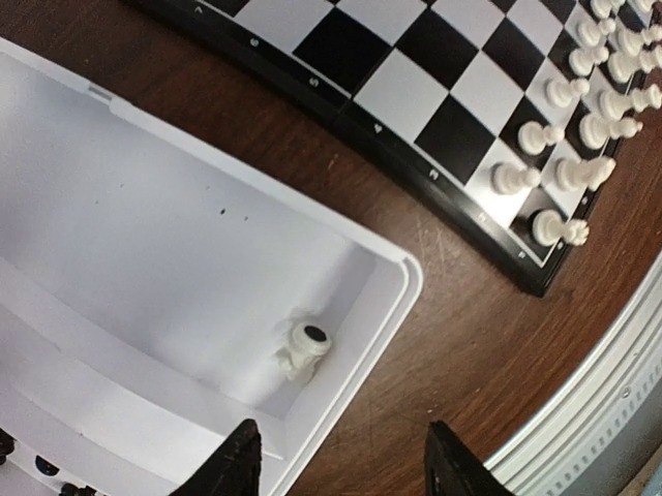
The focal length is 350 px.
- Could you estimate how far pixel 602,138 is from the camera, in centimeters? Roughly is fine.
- 15 centimeters
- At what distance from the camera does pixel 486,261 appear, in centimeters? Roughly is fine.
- 18 centimeters
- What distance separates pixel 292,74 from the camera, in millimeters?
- 130 millimeters
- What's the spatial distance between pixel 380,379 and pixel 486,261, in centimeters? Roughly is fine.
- 8 centimeters
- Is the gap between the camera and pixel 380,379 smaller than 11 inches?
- Yes
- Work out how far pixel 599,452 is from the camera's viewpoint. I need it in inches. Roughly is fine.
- 9 inches
